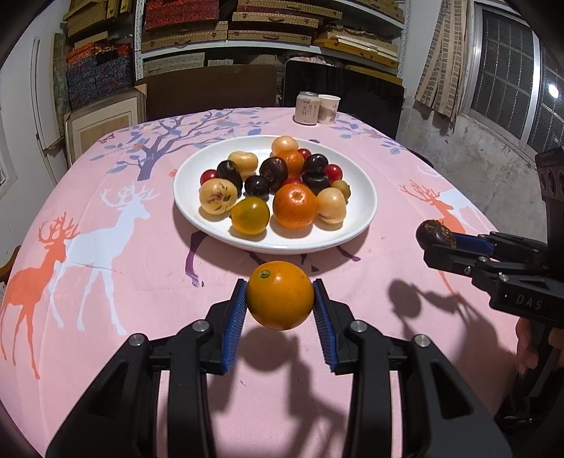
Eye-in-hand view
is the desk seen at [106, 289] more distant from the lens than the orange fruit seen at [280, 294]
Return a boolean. True
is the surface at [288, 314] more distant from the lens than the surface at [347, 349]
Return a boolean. True
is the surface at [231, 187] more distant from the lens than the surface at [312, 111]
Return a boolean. False
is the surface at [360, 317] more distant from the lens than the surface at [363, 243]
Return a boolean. False
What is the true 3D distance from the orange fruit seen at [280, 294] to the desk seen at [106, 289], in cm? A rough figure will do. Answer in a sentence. The straight-line distance between the orange fruit seen at [280, 294] and the desk seen at [106, 289] is 18 cm.
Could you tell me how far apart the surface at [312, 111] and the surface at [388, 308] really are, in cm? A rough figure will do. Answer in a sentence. Taking depth into account, the surface at [312, 111] and the surface at [388, 308] are 53 cm apart.
